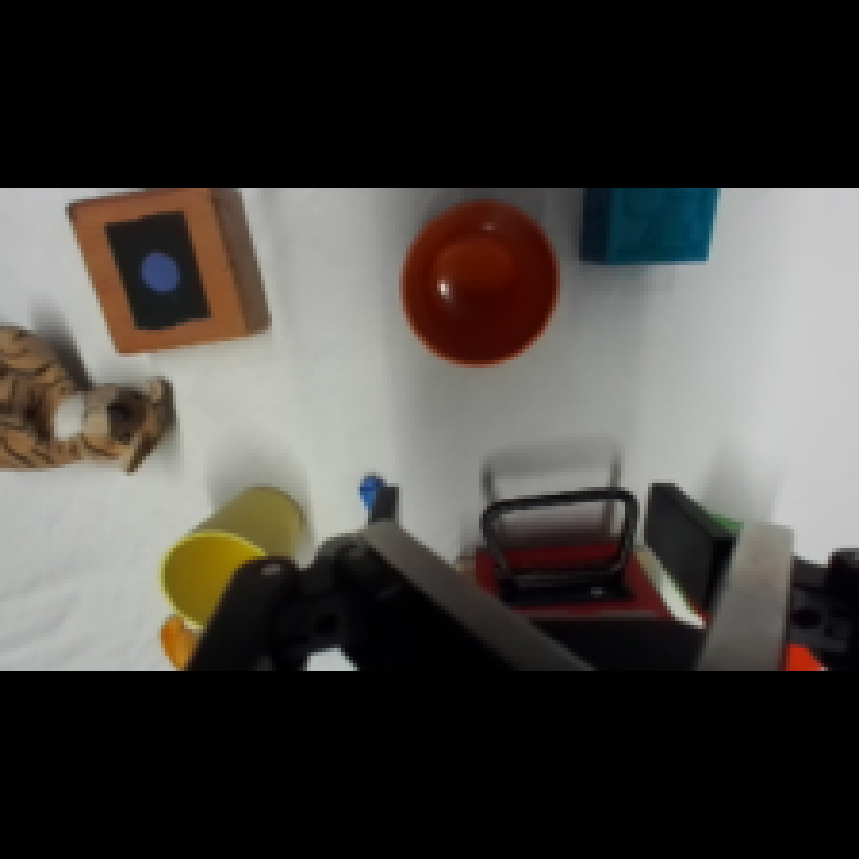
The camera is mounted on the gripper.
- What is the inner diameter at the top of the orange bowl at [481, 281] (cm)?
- 7 cm
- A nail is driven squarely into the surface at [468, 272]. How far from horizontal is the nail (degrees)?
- 88°
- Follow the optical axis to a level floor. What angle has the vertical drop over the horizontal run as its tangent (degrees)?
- 72°
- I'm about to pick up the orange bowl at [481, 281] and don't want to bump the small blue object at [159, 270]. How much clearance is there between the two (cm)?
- 13 cm
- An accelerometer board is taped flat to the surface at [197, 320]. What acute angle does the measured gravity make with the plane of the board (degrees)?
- 88°
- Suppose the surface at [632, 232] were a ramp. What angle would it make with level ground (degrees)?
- 2°
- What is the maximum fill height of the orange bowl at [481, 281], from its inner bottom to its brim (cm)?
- 7 cm
